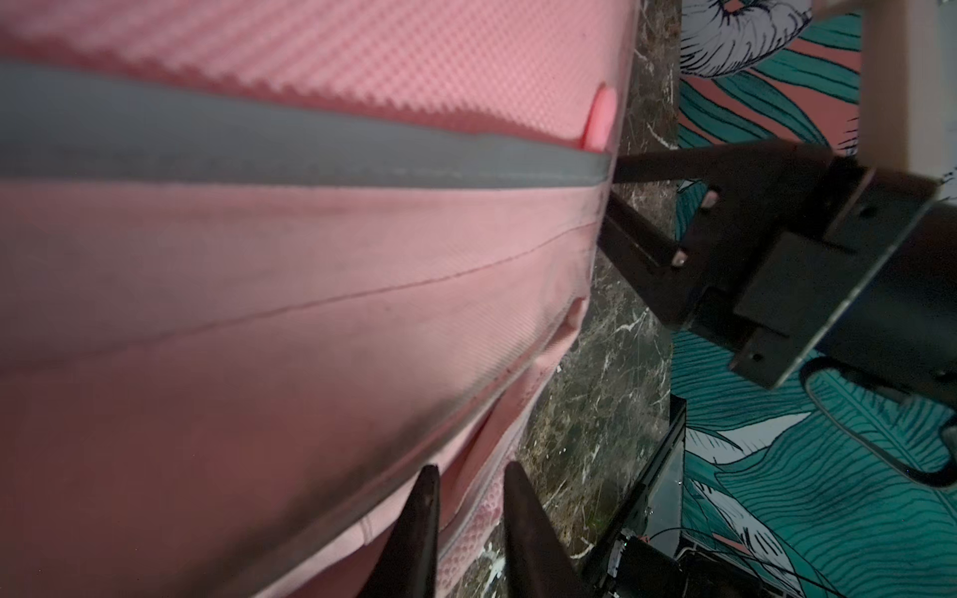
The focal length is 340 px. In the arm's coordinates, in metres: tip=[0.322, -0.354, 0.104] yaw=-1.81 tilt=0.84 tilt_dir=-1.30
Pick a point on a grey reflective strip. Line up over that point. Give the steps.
Grey reflective strip: pixel (161, 127)
Going straight down, the gripper lands at: (331, 392)
Offset right in the picture ≈ -0.059 m
Offset up in the picture ≈ 0.073 m
Picture right, in the arm's axes = (cos(yaw), sin(yaw)) = (cos(-1.81), sin(-1.81)) = (-0.237, -0.972)
Picture up, in the arm's axes = (-sin(yaw), cos(yaw)) = (0.972, -0.237)
Move = offset right × picture right + offset up × picture up = -0.059 × (-0.237, -0.972) + 0.073 × (0.972, -0.237) = (0.085, 0.040) m
Goal = tip + move = (0.322, -0.354) + (0.085, 0.040) = (0.407, -0.314) m
Length of the move = √(0.085² + 0.040²) = 0.094 m
Lined up before moving (within 0.02 m)? 0.094 ≥ 0.02, so no
